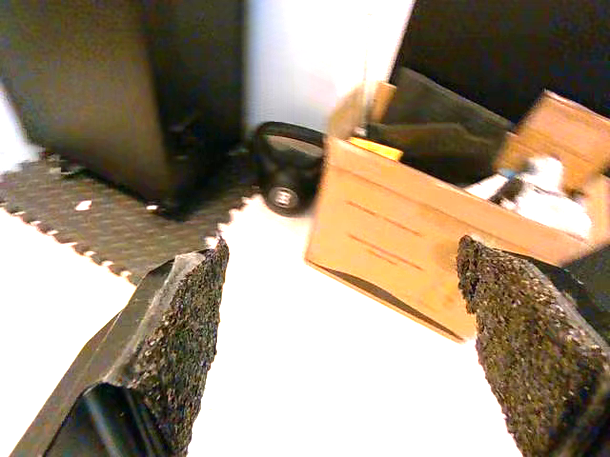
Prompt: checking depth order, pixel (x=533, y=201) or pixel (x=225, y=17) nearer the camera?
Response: pixel (x=533, y=201)

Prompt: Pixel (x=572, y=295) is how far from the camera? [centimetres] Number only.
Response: 7.2

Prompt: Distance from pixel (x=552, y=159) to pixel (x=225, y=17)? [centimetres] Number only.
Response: 70.1

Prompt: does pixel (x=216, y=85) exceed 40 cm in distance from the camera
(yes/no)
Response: yes

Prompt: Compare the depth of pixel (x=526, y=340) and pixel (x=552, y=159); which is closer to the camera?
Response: pixel (x=526, y=340)

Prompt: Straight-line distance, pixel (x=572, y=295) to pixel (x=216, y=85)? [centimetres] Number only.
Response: 90.4

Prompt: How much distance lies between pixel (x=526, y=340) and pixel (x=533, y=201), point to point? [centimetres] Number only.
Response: 60.6

